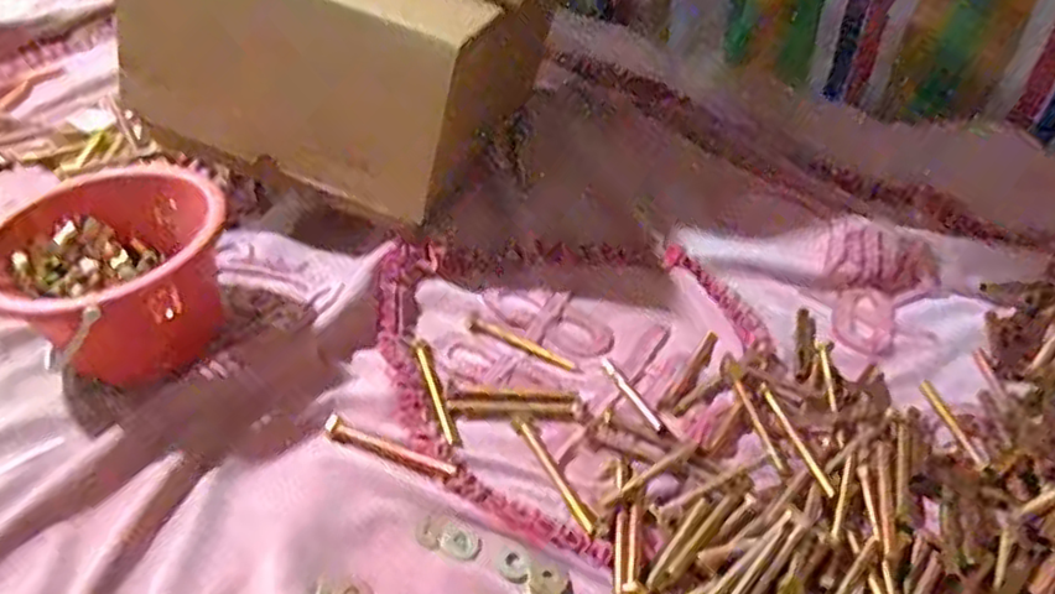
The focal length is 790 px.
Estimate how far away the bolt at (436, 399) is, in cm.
62.7
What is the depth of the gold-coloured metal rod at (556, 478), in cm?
57.6
